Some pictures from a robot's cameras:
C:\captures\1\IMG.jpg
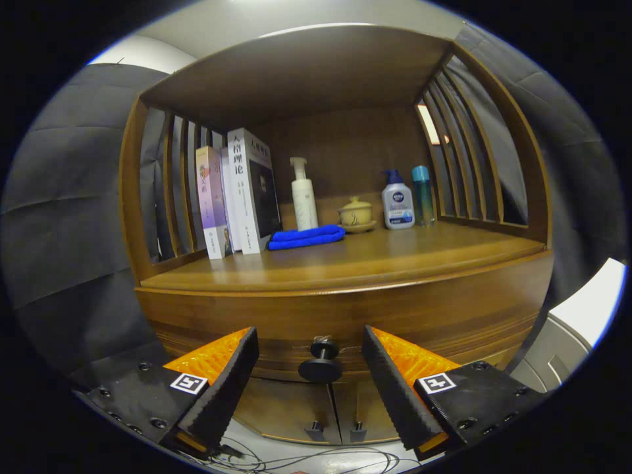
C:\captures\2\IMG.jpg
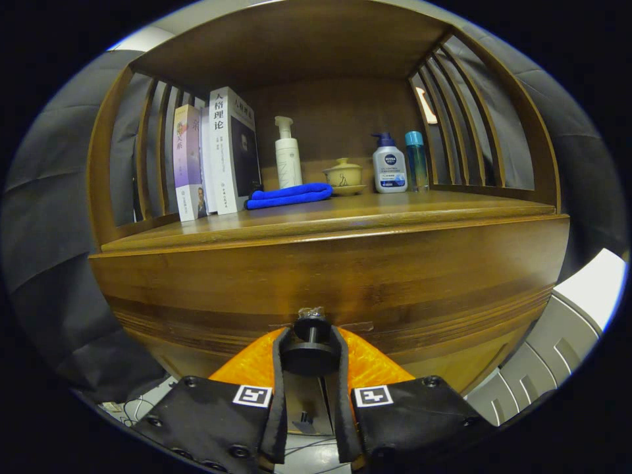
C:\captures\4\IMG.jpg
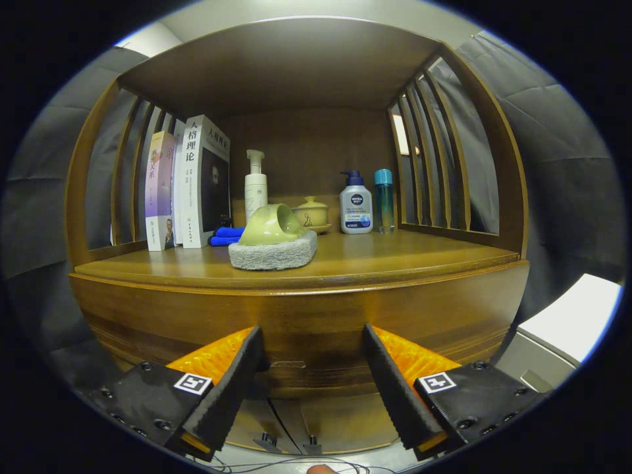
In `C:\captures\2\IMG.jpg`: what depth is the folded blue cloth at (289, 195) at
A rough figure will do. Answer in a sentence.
The depth of the folded blue cloth at (289, 195) is 34 cm.
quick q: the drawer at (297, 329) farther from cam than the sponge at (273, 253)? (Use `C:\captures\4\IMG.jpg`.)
Nope.
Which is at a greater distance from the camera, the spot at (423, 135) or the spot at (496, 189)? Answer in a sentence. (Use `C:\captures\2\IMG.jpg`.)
Of the spot at (423, 135) and the spot at (496, 189), the one sitting further away is the spot at (423, 135).
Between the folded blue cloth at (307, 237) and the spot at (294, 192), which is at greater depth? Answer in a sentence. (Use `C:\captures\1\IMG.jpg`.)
Looking at the folded blue cloth at (307, 237) and the spot at (294, 192), the one further back is the spot at (294, 192).
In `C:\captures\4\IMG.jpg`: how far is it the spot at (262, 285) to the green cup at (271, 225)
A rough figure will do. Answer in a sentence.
Going straight from the spot at (262, 285) to the green cup at (271, 225) covers 6 cm.
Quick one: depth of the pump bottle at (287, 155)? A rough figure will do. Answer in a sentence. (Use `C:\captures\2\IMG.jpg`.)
By my estimate, the pump bottle at (287, 155) is 37 cm from the camera.
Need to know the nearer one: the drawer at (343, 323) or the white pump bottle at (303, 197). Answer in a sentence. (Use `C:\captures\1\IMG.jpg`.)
Of the drawer at (343, 323) and the white pump bottle at (303, 197), the shallower in depth is the drawer.
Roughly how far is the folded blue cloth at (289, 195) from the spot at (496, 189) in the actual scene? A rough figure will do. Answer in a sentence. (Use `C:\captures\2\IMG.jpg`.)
As the crow flies, the folded blue cloth at (289, 195) to the spot at (496, 189) is 33 cm.
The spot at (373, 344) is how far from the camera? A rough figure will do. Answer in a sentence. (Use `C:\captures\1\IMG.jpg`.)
Seen from the camera, the spot at (373, 344) lies at a depth of 12 cm.
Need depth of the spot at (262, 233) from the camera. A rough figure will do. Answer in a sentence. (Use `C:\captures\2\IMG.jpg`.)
The distance between the lens and the spot at (262, 233) is 15 cm.
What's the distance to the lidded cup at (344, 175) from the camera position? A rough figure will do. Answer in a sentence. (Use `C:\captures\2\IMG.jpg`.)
By my estimate, the lidded cup at (344, 175) is 39 cm from the camera.
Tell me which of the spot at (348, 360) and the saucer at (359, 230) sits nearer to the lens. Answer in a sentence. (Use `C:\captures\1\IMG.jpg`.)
The nearer to the camera, of the spot at (348, 360) and the saucer at (359, 230), is the spot at (348, 360).
